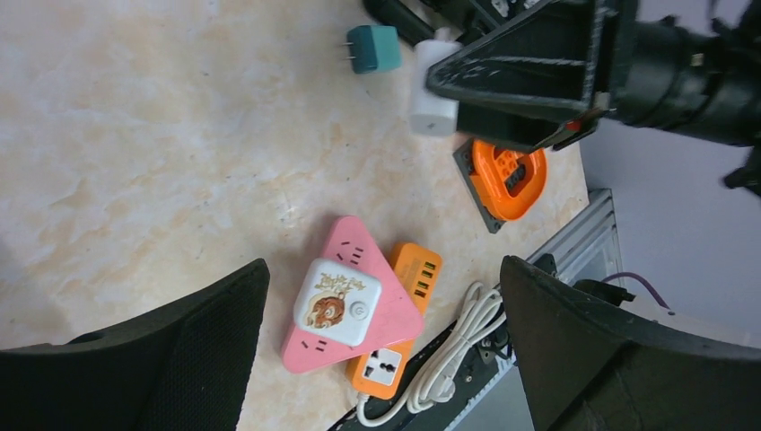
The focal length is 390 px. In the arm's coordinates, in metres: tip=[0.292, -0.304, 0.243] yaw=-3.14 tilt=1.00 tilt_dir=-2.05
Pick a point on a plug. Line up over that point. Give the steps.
Plug: at (371, 39)
Where the gripper would land: (233, 231)
Error right in the picture ~ 0.117 m
Error up in the picture ~ 0.181 m
Picture right, in the arm's axes = (cos(yaw), sin(yaw)) = (cos(-3.14), sin(-3.14)) = (-1.000, -0.002)
Picture up, in the arm's axes = (-sin(yaw), cos(yaw)) = (0.002, -1.000)
Move = error right * picture right + error up * picture up = 0.117 * (-1.000, -0.002) + 0.181 * (0.002, -1.000) = (-0.117, -0.181) m
New position = tip + move = (0.292, -0.304) + (-0.117, -0.181) = (0.175, -0.485) m
Length of the move = sqrt((-0.117)**2 + (-0.181)**2) = 0.216 m
Already lined up (within 0.02 m)? 0.216 >= 0.02, so no
